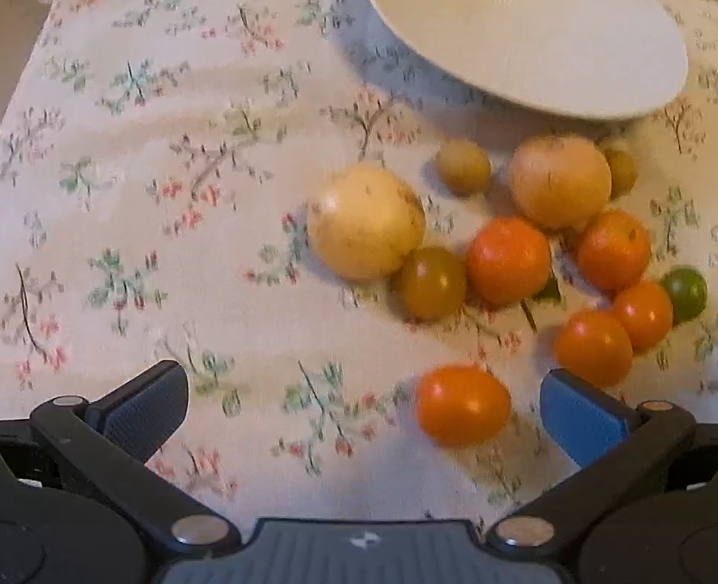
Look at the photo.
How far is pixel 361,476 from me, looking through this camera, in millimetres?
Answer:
211
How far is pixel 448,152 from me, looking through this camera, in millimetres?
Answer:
262
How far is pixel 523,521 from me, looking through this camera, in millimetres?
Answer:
64
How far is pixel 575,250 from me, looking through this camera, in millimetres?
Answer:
251
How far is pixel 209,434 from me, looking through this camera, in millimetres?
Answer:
213
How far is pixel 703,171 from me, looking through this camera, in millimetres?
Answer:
289
